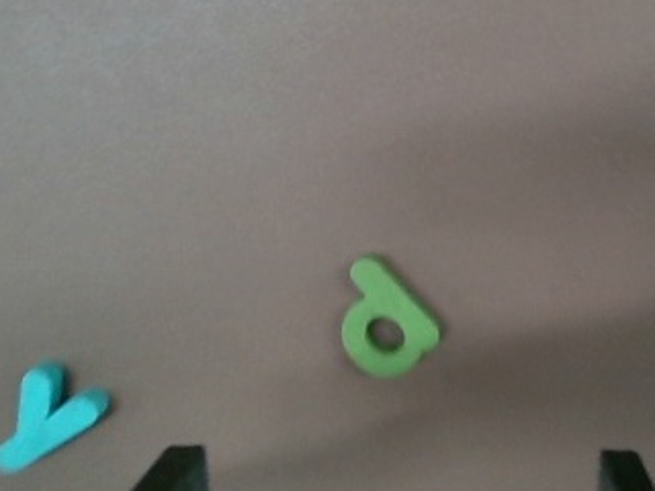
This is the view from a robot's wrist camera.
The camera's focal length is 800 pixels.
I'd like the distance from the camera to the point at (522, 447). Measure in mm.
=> approx. 233 mm
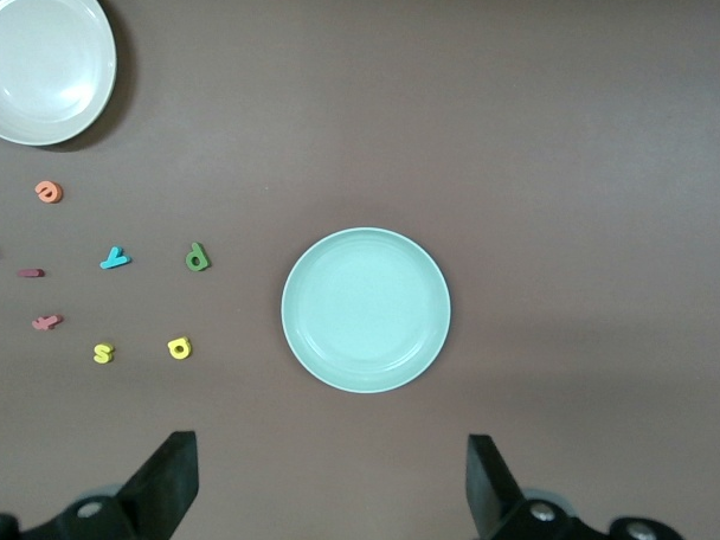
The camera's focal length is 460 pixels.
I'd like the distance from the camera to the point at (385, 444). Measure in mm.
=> approx. 582 mm
